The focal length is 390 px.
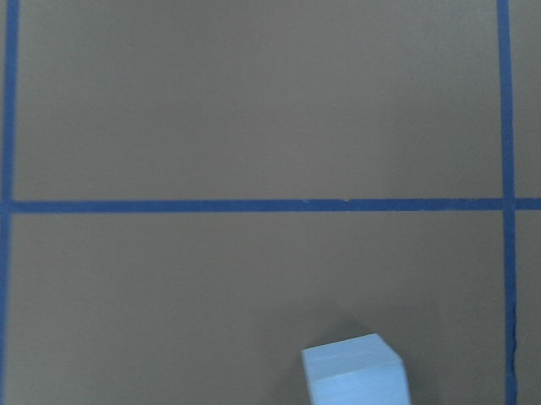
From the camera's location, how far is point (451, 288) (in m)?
0.318

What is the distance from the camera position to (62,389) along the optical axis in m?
0.306

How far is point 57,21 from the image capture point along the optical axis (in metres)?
0.312

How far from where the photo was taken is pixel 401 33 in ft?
1.054

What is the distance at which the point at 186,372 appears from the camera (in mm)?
309

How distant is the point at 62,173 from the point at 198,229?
115 millimetres

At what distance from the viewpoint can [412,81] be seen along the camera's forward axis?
0.321m

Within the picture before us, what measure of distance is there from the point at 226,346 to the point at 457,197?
0.730 feet

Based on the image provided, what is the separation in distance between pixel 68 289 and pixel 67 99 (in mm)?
151

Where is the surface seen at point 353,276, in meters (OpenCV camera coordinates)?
(0.067, 0.058, 0.316)

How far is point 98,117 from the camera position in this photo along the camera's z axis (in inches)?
12.27

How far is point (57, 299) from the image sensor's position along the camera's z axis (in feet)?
1.009

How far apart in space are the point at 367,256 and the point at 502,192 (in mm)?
124

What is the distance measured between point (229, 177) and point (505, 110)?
9.18 inches

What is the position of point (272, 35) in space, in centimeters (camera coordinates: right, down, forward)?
(0.2, -13.7, 31.8)

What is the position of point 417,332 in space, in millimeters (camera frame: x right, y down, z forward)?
(118, 103, 316)

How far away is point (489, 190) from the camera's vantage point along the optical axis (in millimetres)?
321

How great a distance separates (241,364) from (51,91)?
0.264 metres
